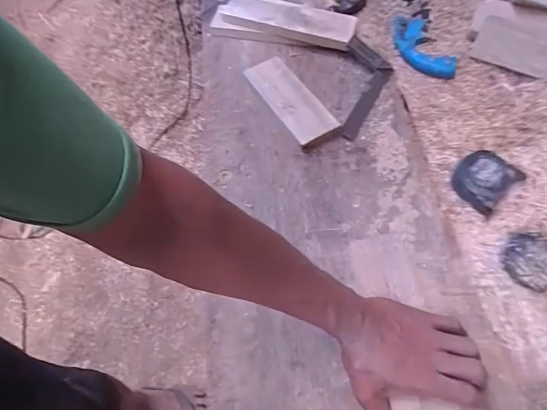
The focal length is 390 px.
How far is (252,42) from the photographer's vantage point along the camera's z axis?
751 millimetres

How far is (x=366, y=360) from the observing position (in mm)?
407

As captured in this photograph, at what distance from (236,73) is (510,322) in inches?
23.33

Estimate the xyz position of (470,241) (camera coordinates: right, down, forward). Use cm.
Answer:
(28.7, 5.3, 55.6)

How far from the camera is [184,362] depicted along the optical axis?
1.194 metres

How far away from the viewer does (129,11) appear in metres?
1.285

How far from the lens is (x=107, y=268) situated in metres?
1.349

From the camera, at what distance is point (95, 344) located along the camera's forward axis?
124.1 centimetres

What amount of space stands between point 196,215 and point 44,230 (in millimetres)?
1360

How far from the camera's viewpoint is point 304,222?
0.566m

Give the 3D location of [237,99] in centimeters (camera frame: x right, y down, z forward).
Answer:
(-6.2, -18.7, 69.1)

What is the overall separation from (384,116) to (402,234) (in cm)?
22.6

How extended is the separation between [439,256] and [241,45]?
528 millimetres

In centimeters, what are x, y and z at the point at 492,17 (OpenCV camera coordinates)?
(39.2, -33.5, 68.3)

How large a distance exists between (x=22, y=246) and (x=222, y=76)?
3.684ft

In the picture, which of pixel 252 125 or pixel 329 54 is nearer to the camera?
pixel 252 125

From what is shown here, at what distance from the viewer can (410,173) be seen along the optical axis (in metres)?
0.598

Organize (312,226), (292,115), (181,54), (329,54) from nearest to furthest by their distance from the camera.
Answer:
(312,226)
(292,115)
(329,54)
(181,54)

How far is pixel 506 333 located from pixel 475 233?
0.472 feet

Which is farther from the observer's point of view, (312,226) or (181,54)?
(181,54)

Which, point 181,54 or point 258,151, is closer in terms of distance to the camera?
point 258,151

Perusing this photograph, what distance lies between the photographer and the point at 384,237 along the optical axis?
0.525m

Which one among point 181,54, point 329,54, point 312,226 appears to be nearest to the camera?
point 312,226
